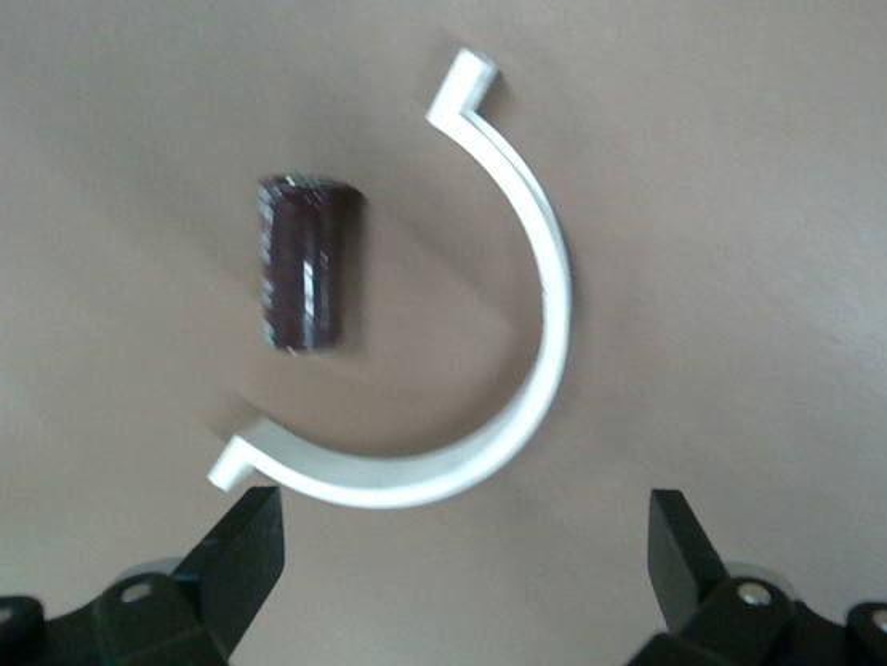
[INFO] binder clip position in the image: no binder clip visible
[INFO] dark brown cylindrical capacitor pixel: column 308, row 264
